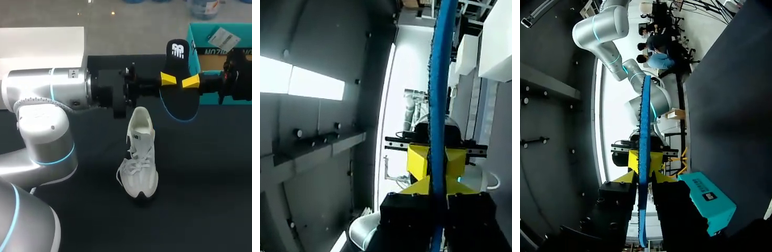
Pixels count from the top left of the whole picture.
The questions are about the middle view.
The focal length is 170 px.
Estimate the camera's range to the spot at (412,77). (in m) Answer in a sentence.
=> Relative to the camera, the spot at (412,77) sits at a depth of 4.706 metres.
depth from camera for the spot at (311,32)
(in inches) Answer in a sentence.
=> The range from the camera to the spot at (311,32) is 100.5 inches.
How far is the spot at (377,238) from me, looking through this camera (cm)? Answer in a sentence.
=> The spot at (377,238) is at a depth of 7.0 centimetres.
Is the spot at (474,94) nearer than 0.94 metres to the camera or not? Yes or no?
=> no
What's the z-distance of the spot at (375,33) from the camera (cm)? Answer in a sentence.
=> The range from the camera to the spot at (375,33) is 486.4 centimetres.
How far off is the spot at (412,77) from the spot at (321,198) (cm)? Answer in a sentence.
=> The estimated distance from the spot at (412,77) to the spot at (321,198) is 408.7 centimetres.
